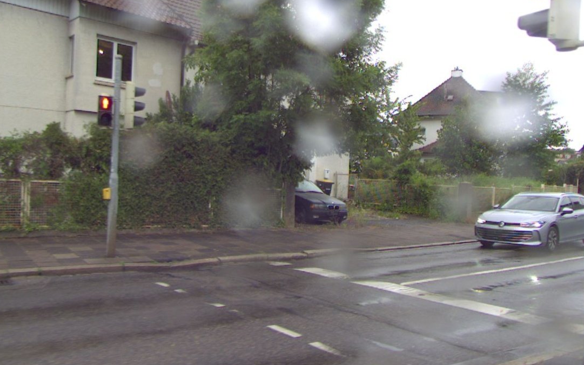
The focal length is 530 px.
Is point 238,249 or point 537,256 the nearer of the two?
point 238,249

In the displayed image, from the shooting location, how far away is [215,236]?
490 inches

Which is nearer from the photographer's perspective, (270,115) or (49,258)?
(49,258)

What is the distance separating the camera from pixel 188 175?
44.1ft

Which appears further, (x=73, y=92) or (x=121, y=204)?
(x=73, y=92)

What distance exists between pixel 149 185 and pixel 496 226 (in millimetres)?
9051

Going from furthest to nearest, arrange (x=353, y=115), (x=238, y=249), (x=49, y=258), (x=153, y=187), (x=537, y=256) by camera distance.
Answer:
(x=353, y=115)
(x=153, y=187)
(x=537, y=256)
(x=238, y=249)
(x=49, y=258)

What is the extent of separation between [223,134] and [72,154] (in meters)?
4.07

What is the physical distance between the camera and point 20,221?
11.1 m

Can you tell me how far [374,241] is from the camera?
13586 mm

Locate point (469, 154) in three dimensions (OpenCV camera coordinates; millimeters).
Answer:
(10543, -1615, 33130)

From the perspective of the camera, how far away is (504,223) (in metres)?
14.6

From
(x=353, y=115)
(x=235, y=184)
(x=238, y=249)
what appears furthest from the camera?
(x=353, y=115)

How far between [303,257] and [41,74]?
1131 centimetres

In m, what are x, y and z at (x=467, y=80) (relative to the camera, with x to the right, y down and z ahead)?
(14.87, -8.40, 47.32)

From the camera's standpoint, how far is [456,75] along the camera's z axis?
4825cm

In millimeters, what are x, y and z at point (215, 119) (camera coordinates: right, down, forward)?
(-2422, -1881, 16434)

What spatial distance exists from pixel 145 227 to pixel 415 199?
1317 centimetres

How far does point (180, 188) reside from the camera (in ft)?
43.8

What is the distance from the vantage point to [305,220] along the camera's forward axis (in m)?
16.3

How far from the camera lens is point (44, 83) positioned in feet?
55.3

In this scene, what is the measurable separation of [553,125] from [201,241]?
27.1 metres

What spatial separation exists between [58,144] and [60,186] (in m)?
0.94
